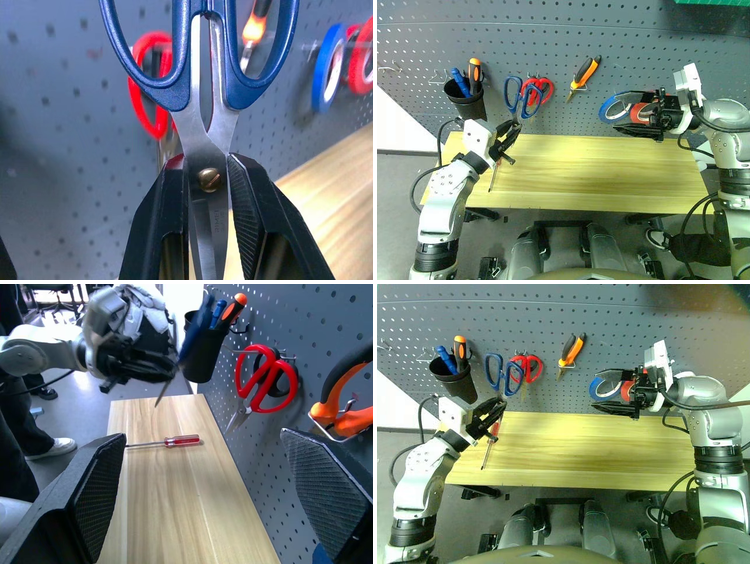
Of the slim red-handled screwdriver at pixel (166, 441) and point (310, 485), which is a longer way from the camera?
slim red-handled screwdriver at pixel (166, 441)
From where this photo was taken, how far away is point (110, 552)? Report lengths in centimeters. Number only.
36.4
Is point (70, 337) more distant from the camera than 50 cm? Write 1 for yes and 0 for no.
0
